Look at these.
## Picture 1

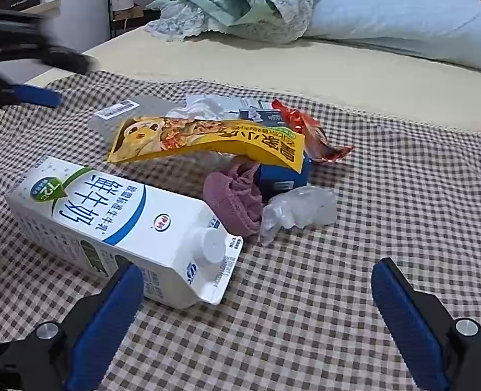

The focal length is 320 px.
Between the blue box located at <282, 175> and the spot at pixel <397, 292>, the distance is 0.263 metres.
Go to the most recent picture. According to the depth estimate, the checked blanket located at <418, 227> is 0.338 metres from the camera.
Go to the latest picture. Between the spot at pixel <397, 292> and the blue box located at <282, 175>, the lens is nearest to the spot at pixel <397, 292>.
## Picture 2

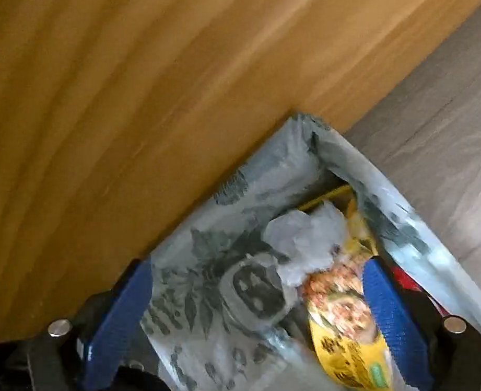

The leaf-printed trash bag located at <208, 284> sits 0.289 metres from the camera.
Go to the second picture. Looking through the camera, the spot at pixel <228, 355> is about 0.251 metres away.
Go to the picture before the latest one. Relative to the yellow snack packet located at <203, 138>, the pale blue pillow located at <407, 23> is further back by 0.496 metres.
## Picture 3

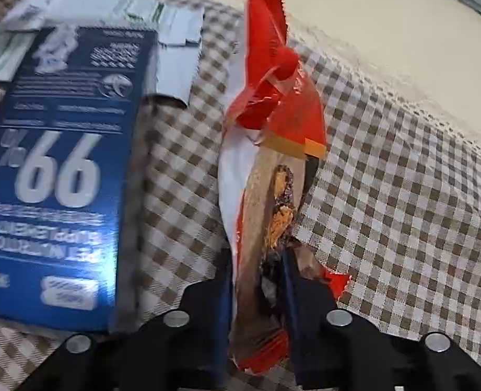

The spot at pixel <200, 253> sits 0.144 metres from the camera.
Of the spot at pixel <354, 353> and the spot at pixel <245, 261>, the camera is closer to the spot at pixel <354, 353>.
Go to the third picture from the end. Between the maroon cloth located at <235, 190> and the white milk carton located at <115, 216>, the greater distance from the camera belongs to the maroon cloth.
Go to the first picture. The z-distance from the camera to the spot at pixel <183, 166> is 0.416 metres.
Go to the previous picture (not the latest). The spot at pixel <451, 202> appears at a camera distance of 0.275 metres.
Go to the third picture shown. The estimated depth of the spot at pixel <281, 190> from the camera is 0.115 metres.
